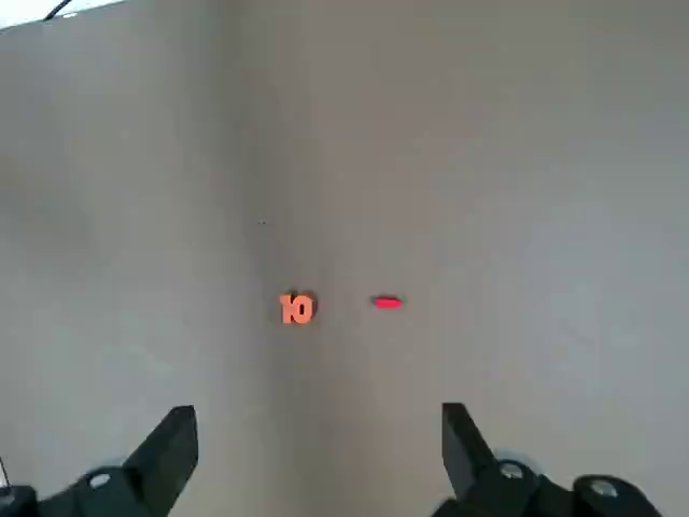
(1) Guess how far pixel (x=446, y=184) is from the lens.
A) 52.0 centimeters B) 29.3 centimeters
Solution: A
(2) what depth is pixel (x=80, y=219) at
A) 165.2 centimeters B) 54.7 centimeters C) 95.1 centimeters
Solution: B
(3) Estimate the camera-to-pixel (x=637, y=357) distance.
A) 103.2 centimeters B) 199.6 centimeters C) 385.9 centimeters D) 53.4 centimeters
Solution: D
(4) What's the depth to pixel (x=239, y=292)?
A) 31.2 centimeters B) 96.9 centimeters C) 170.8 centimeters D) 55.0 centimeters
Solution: D
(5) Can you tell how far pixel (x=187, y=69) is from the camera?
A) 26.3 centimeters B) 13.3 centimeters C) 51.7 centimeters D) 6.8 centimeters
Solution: C
